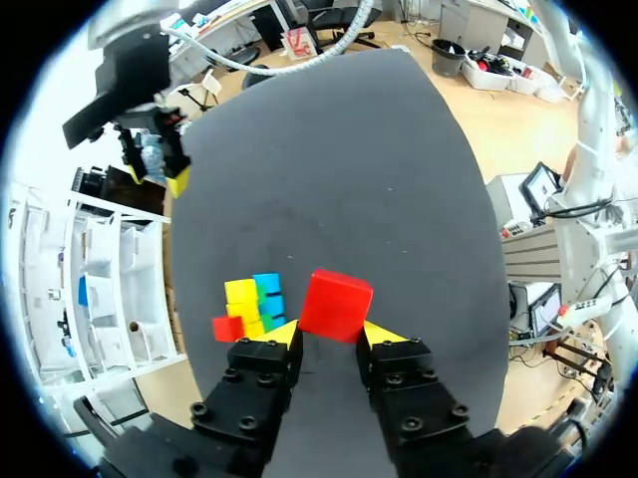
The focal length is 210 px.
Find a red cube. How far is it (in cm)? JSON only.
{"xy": [337, 301], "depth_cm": 9.5}
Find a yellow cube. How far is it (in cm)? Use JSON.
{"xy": [240, 291], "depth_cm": 25.4}
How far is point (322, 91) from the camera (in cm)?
36.9
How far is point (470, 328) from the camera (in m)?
0.257
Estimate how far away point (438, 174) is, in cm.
29.6
